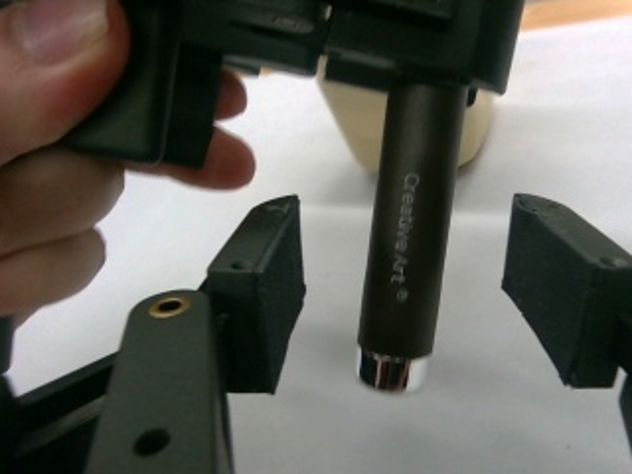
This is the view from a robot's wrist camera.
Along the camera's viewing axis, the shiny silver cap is 10 centimetres out.
